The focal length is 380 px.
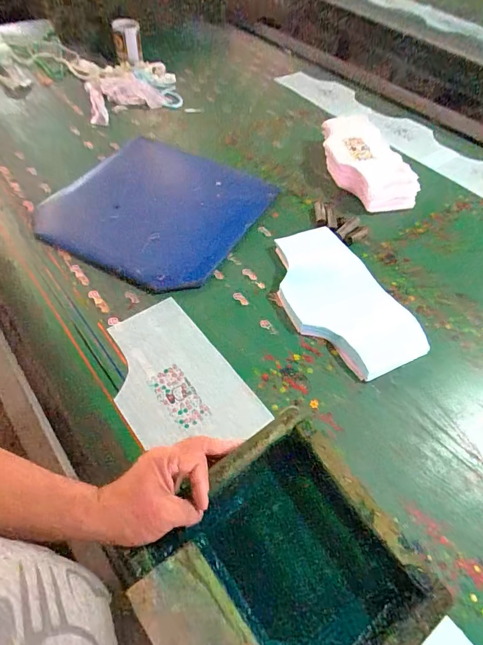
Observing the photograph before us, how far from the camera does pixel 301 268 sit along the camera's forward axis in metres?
0.694

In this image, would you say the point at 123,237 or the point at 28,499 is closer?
the point at 28,499

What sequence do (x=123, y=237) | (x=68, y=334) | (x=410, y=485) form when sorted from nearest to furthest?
(x=410, y=485)
(x=68, y=334)
(x=123, y=237)

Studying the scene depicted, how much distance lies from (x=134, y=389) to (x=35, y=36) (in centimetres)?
115.1

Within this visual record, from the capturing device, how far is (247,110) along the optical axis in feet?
3.097

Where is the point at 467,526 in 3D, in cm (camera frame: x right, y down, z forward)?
(28.2, 25.4, 48.0)

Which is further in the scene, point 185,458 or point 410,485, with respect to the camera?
point 410,485

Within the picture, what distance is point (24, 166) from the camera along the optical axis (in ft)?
2.904

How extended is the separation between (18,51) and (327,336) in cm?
129.1

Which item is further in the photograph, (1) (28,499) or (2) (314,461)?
(2) (314,461)

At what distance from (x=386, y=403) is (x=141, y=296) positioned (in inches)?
17.26

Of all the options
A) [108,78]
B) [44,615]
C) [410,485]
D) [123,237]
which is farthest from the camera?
[108,78]

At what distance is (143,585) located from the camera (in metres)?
0.367

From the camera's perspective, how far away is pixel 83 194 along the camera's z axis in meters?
0.790

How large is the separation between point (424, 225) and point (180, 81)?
78.2 cm

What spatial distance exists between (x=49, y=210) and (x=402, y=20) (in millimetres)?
1399

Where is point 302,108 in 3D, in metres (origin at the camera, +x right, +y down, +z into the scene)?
(0.167, -0.588, 1.057)

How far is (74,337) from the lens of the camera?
63.2 centimetres

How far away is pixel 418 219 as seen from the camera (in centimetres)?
81.0

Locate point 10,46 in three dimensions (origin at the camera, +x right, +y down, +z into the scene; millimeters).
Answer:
(-707, -844, 1173)

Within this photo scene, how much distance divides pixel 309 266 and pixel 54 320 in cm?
45.2

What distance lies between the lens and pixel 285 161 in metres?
0.914

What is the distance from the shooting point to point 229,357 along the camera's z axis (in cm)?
60.7
